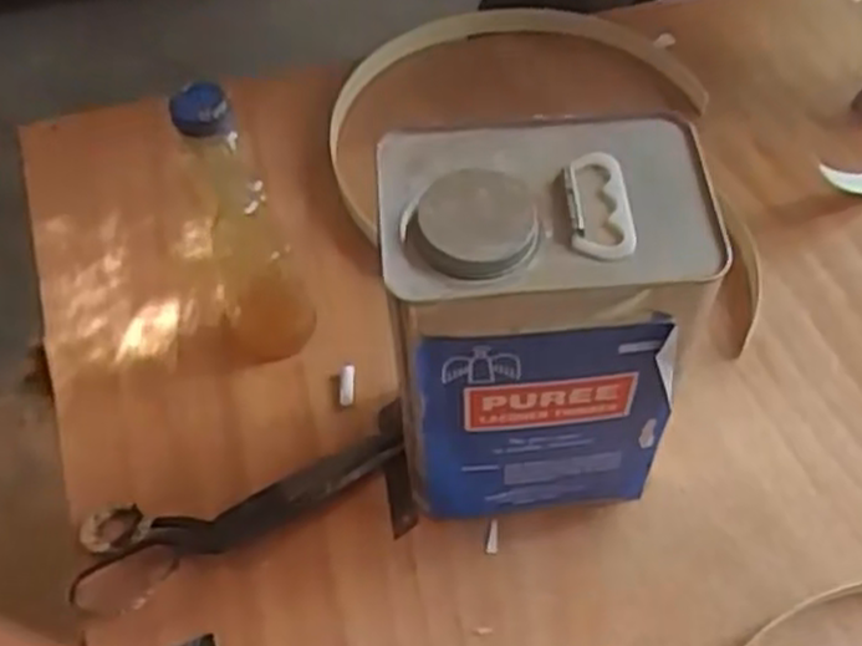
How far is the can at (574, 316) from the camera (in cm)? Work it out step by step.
Opposite edges: (551, 121), (551, 508)
Actual size: about 21.9 cm
Size in the image = 508 - 121 = 387 px
Focal length: about 930 px
Distance = focal length * actual size / size in the image = 930 * 21.9 / 387 = 52.6 cm
